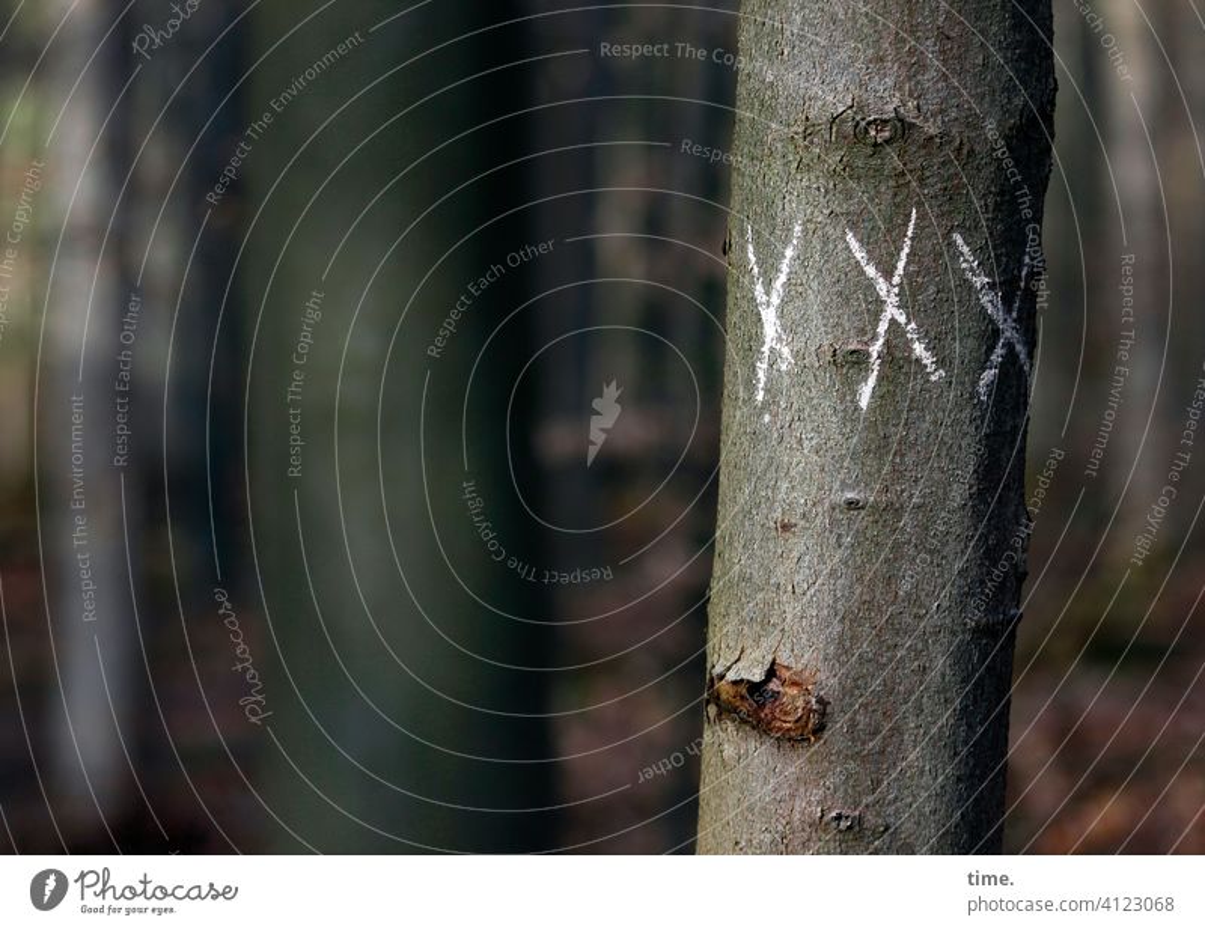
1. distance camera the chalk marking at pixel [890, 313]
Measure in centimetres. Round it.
124
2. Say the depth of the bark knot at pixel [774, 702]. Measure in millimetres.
1270
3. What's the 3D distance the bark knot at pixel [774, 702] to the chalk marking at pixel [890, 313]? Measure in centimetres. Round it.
26
